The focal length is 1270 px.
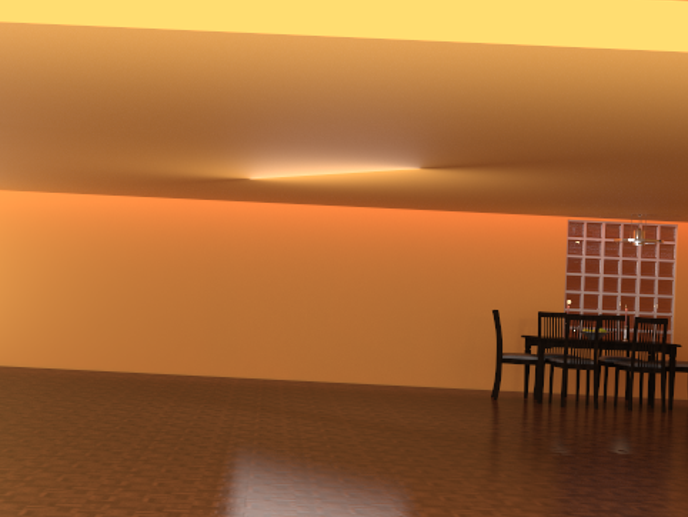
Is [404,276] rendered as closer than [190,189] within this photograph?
No

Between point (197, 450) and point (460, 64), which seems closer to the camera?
point (460, 64)

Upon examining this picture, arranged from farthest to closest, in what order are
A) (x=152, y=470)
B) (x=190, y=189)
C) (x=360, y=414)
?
(x=190, y=189) → (x=360, y=414) → (x=152, y=470)

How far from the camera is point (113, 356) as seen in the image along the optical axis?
12.4 m

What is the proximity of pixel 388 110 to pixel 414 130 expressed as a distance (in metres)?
0.68

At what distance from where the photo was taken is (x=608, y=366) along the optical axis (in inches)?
464

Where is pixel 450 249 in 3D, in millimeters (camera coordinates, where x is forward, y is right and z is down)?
(12629, 1044, -91)

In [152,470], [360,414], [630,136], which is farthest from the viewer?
[360,414]

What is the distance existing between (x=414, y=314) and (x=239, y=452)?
5.97 metres

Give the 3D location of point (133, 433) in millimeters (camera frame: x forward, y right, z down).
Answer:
(7343, -1232, 1025)

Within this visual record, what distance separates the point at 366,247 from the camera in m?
12.6

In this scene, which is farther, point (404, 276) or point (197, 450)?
point (404, 276)

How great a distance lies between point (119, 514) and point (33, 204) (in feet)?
26.7

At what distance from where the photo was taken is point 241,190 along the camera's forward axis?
1076 centimetres

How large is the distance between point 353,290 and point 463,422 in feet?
11.7

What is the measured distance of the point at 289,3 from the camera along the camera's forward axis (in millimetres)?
4155

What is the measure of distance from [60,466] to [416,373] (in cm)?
701

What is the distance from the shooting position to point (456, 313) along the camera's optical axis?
12613mm

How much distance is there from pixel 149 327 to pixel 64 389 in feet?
7.86

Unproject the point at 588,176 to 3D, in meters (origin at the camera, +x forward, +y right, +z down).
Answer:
(8.37, 1.58, -0.53)

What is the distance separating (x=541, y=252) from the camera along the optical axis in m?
12.7

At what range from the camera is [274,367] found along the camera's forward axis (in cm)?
1250

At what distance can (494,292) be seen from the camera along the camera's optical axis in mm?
12637
